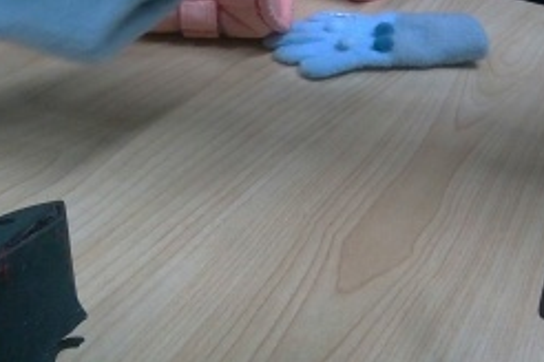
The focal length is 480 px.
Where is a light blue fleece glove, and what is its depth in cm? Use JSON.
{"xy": [339, 43], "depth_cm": 28.9}
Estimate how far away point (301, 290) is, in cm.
15.9
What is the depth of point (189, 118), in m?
0.233
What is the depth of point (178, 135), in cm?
22.1
